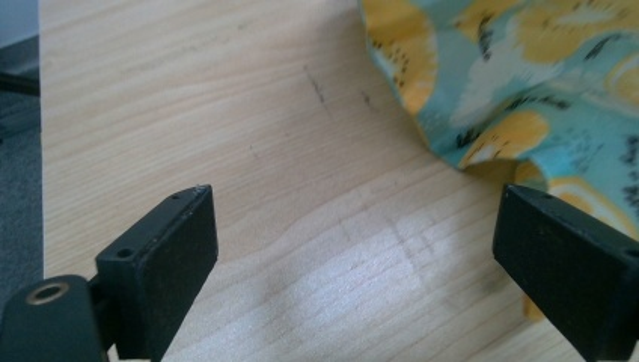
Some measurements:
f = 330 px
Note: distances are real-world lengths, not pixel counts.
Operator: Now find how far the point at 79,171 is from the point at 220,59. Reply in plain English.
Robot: About 3.8 inches.
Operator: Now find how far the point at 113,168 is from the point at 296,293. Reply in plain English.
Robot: About 4.5 inches.
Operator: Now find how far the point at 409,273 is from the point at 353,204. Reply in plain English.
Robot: About 1.4 inches.
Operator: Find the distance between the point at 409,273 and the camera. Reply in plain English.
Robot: Somewhere near 4.9 inches.
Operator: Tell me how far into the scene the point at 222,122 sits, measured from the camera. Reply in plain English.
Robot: The point at 222,122 sits about 6.7 inches away.
